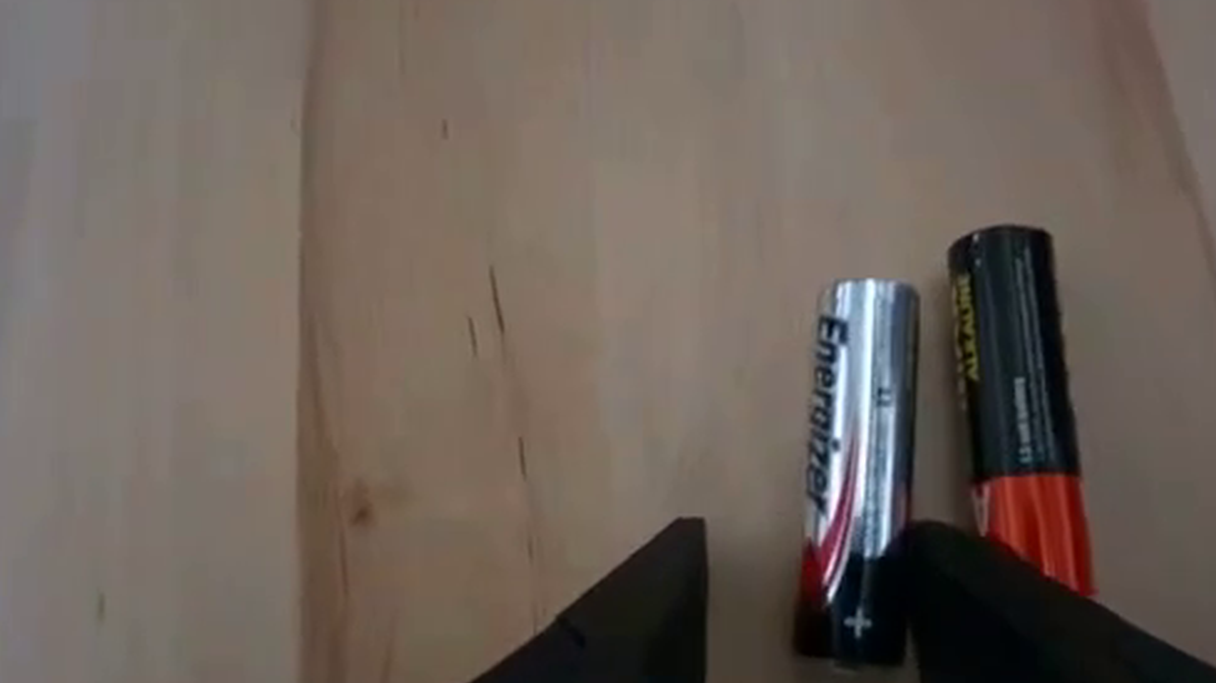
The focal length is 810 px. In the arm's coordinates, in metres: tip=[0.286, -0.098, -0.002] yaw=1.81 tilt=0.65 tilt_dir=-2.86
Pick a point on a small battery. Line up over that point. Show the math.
Small battery: pixel (867, 319)
Where the gripper would land: (801, 554)
Offset right in the image ≈ 0.009 m
Offset up in the image ≈ 0.028 m
Image right, in the arm's axes = (cos(yaw), sin(yaw)) = (cos(1.81), sin(1.81)) = (-0.237, 0.972)
Image up, in the arm's axes = (-sin(yaw), cos(yaw)) = (-0.972, -0.237)
Move = offset right × image right + offset up × image up = 0.009 × (-0.237, 0.972) + 0.028 × (-0.972, -0.237) = (-0.029, 0.002) m
New position = tip + move = (0.286, -0.098) + (-0.029, 0.002) = (0.257, -0.096) m
Length of the move = √((-0.029)² + 0.002²) = 0.029 m
Lined up before moving (within 0.02 m)? 0.029 ≥ 0.02, so no
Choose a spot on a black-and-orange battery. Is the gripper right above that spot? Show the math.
Black-and-orange battery: pixel (1001, 257)
Where the gripper would land: (801, 554)
Offset right in the image ≈ 0.026 m
Offset up in the image ≈ 0.036 m
Image right, in the arm's axes = (cos(yaw), sin(yaw)) = (cos(1.81), sin(1.81)) = (-0.237, 0.972)
Image up, in the arm's axes = (-sin(yaw), cos(yaw)) = (-0.972, -0.237)
Move = offset right × image right + offset up × image up = 0.026 × (-0.237, 0.972) + 0.036 × (-0.972, -0.237) = (-0.041, 0.017) m
New position = tip + move = (0.286, -0.098) + (-0.041, 0.017) = (0.245, -0.081) m
Length of the move = √((-0.041)² + 0.017²) = 0.044 m
Lined up (within 0.02 m)? 0.044 ≥ 0.02, so no
